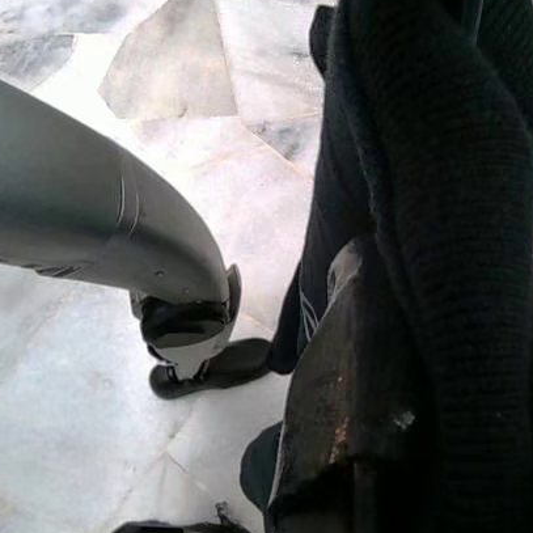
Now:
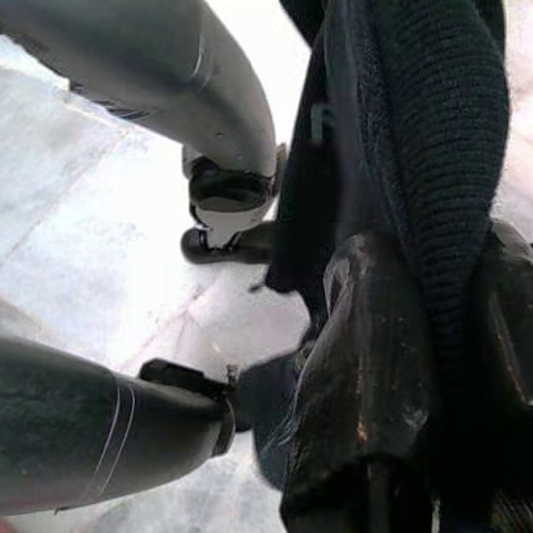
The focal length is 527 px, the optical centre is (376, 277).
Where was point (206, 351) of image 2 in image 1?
[191, 492]
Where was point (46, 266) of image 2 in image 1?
[8, 434]
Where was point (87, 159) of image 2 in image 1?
[43, 313]
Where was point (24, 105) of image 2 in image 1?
out of view
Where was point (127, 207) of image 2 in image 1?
[90, 354]
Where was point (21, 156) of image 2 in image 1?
out of view
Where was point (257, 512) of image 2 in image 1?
out of view
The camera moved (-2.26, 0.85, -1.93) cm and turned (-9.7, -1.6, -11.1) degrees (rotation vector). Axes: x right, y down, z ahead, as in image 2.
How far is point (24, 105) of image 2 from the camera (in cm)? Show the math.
Match in image 1: out of view, so can't triangulate
Estimated depth ≈ 88.3 cm
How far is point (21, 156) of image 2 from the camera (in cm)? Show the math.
Match in image 1: out of view, so can't triangulate
Estimated depth ≈ 86.5 cm
